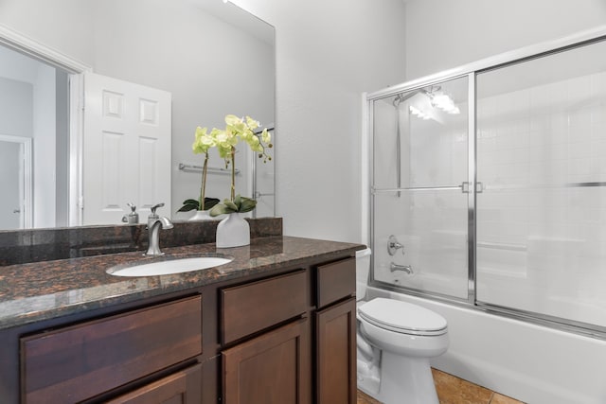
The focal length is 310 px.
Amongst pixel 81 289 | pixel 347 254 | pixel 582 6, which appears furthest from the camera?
pixel 582 6

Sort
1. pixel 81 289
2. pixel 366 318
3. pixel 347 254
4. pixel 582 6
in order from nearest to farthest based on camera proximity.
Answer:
pixel 81 289 < pixel 347 254 < pixel 366 318 < pixel 582 6

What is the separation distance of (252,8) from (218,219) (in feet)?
3.51

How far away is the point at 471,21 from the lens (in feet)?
7.94

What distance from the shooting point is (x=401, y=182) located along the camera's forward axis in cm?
240

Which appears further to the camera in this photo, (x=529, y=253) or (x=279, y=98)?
(x=529, y=253)

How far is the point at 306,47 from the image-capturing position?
6.01 ft

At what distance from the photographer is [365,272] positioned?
195cm

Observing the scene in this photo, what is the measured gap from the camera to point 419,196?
2.38 m

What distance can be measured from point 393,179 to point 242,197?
1412 millimetres

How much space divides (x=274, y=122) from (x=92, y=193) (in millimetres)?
907

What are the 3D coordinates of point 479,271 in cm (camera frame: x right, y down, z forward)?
(127, 50, 221)

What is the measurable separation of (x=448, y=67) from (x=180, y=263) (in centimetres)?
258

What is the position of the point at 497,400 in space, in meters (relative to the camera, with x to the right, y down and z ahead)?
(1.03, 1.05, 1.63)

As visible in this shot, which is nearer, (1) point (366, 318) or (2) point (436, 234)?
(1) point (366, 318)

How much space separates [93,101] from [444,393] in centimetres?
211

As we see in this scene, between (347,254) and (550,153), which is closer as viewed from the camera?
(347,254)

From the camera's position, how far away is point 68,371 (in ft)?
1.72

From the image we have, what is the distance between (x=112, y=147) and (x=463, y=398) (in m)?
2.03

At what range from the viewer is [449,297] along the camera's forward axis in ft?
6.48

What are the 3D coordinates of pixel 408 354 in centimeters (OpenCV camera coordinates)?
(49, 70, 142)

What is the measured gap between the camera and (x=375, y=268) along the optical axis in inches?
92.2

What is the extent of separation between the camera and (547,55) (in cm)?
164
